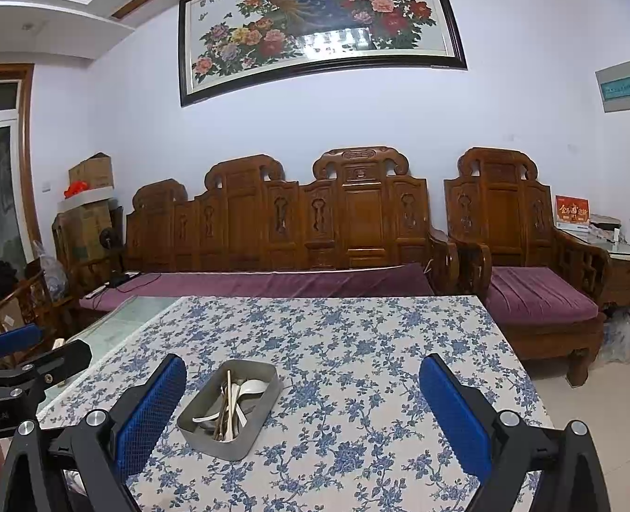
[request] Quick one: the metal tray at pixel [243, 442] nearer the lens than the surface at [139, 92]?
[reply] Yep.
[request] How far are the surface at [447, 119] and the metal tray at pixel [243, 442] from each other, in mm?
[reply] Around 1682 mm.
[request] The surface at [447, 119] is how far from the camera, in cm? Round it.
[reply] Around 136 cm.
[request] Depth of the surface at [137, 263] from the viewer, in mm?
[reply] Around 1899 mm.
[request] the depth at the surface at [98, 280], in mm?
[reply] Around 1621 mm.
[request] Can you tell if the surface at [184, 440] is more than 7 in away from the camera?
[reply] Yep.
